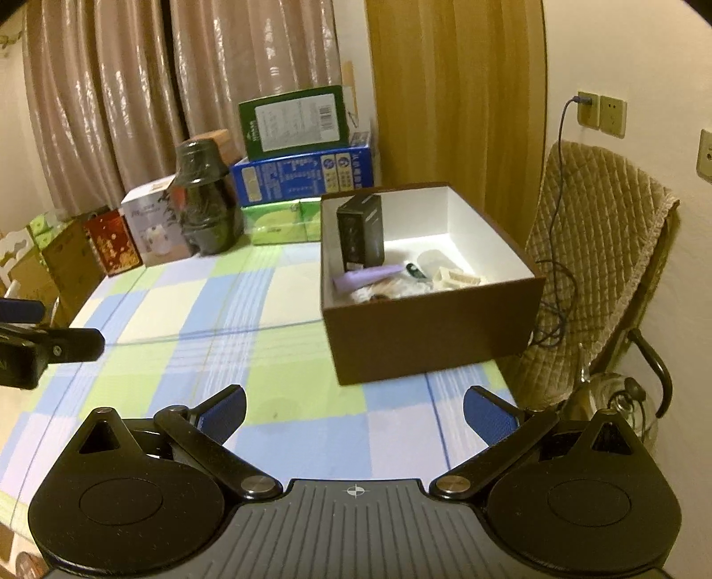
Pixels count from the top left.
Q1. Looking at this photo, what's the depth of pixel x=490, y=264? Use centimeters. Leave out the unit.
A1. 48.5

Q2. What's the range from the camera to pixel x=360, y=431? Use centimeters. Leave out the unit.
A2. 33.2

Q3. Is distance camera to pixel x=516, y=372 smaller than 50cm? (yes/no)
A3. no

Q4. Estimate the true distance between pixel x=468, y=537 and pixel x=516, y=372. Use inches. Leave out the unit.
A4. 33.3

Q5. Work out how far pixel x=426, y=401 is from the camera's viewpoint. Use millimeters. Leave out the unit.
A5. 352

